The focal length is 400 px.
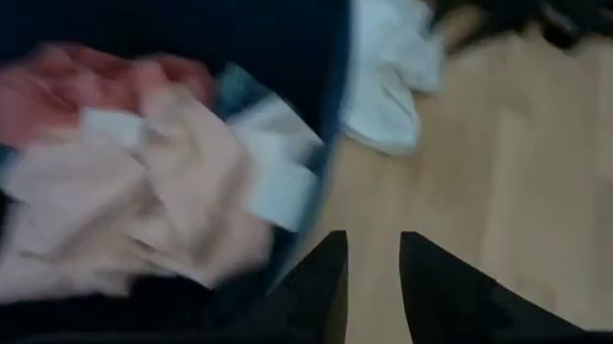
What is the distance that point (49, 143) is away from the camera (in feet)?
1.021

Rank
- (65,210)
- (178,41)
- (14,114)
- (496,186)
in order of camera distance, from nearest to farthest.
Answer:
(65,210), (14,114), (178,41), (496,186)

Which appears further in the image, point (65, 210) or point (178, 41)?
point (178, 41)

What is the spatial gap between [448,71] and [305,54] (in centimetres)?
29.8

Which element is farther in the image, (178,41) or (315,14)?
(178,41)

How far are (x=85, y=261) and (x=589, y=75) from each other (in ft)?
2.216

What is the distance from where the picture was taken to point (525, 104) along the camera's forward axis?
54.8 centimetres

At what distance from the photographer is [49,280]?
0.905 feet

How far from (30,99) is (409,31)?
17.73 inches

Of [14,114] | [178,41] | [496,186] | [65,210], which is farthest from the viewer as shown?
[496,186]

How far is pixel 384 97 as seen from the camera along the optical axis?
53.2cm

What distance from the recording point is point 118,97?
1.125 feet

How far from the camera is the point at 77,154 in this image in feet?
0.996

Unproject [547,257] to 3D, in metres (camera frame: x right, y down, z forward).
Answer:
(0.285, 0.101, 0.449)

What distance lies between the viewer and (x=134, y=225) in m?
0.288

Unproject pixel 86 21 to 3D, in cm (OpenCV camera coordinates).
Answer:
(-20.9, -14.4, 40.3)

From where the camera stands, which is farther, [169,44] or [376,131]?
[376,131]

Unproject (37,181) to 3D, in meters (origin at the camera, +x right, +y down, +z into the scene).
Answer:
(-0.185, 0.007, 0.292)

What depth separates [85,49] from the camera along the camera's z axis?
1.299 ft

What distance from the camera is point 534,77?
570 mm

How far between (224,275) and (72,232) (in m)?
0.102

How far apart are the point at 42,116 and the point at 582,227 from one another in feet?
1.889

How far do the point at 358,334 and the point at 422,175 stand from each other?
20.9cm
